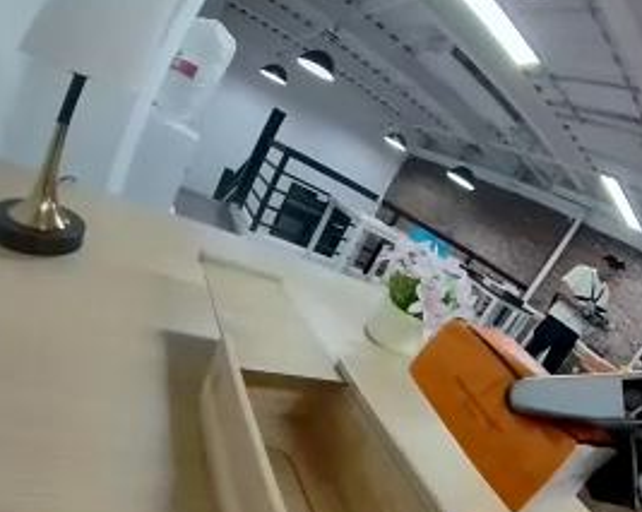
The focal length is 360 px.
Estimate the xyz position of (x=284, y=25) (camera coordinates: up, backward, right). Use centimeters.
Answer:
(339.4, -525.6, -62.1)

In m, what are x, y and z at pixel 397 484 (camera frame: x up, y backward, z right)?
(-0.162, -0.220, 0.050)

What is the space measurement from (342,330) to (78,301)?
406 mm

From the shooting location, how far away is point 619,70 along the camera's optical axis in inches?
94.27

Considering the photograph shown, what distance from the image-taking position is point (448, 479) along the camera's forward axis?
346 millimetres

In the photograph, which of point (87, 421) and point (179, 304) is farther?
point (179, 304)

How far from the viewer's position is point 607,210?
4280mm

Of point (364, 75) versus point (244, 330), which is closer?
point (244, 330)

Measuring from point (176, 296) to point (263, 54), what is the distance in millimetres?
5826

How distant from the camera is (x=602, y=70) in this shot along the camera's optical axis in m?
2.57

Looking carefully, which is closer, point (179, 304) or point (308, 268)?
point (179, 304)

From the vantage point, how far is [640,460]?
6.46 inches

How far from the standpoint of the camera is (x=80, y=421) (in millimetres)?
242

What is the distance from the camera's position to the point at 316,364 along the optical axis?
0.32 m

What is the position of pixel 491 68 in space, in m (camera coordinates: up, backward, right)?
(1.955, -3.329, 1.585)

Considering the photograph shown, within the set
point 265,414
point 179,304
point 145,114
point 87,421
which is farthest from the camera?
point 145,114

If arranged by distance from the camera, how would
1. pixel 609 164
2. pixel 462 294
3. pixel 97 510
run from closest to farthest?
pixel 97 510 < pixel 462 294 < pixel 609 164

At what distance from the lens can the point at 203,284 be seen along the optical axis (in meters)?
0.56

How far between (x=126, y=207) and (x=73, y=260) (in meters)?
0.28

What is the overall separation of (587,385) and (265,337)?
0.27 meters

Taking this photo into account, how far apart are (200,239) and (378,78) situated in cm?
561.8

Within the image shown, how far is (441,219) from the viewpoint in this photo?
19.054 ft

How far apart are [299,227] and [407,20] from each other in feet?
8.59
